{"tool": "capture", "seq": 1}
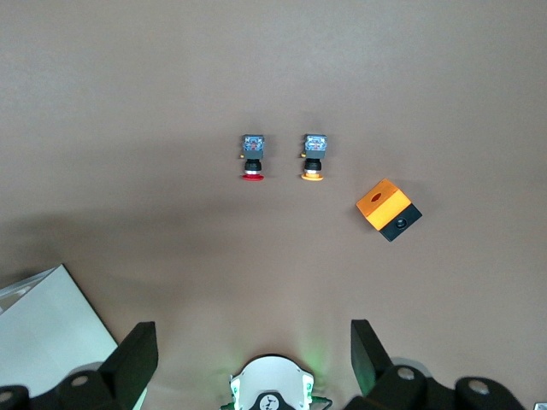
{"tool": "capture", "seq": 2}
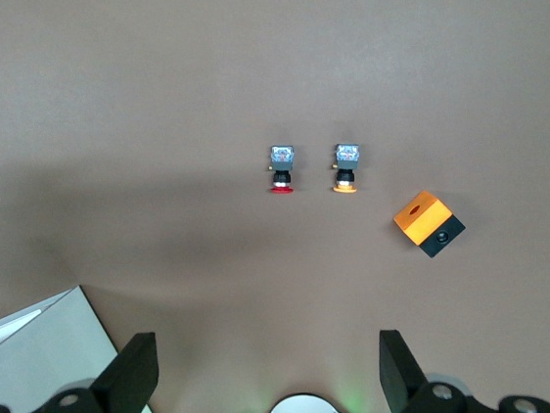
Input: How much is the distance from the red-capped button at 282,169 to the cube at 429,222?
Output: In the real scene, the red-capped button at 282,169 and the cube at 429,222 are separated by 24.2 cm, point to point.
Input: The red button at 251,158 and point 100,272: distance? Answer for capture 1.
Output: Taking depth into account, the red button at 251,158 and point 100,272 are 39.1 cm apart.
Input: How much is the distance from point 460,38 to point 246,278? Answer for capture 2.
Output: The 3D distance between point 460,38 and point 246,278 comes to 53.0 cm.
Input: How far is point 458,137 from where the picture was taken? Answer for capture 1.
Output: The depth of point 458,137 is 57.6 cm.
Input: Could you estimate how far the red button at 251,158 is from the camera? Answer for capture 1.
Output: The camera sees the red button at 251,158 at a depth of 56.1 cm.
